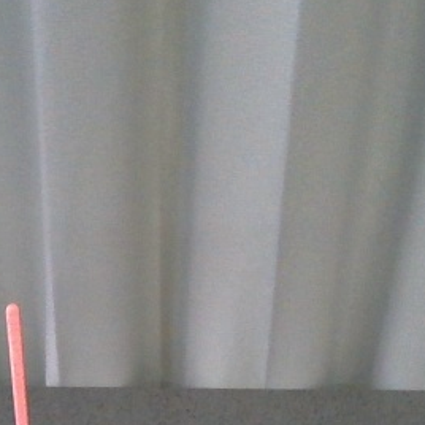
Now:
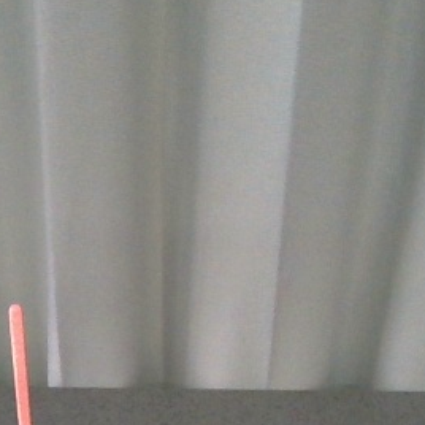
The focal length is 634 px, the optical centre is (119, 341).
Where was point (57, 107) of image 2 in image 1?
[55, 105]
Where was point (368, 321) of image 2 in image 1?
[366, 320]
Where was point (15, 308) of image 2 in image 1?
[12, 307]
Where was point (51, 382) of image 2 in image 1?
[49, 382]
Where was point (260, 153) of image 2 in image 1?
[258, 151]
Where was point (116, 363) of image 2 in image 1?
[114, 363]
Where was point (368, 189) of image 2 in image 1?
[366, 188]
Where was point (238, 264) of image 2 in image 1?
[236, 263]
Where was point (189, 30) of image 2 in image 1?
[187, 29]
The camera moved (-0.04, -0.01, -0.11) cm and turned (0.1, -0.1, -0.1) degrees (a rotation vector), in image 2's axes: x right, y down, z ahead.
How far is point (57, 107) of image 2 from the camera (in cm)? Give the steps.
Same point in image 1: (55, 105)
Lens distortion: small
Without the rotation = (55, 105) rotated by (-0.1, 0.1, 0.1) degrees = (57, 106)
Parallax in y = 106 - 107 = -1 px, too small to triangulate
Depth by eye ≈ 50.0 cm
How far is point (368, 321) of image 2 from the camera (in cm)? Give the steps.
Same point in image 1: (366, 320)
Lens distortion: small
Without the rotation = (366, 320) rotated by (-0.1, 0.1, 0.1) degrees = (367, 322)
Parallax in x = 367 - 368 = -1 px, too small to triangulate
Depth by eye ≈ 62.6 cm
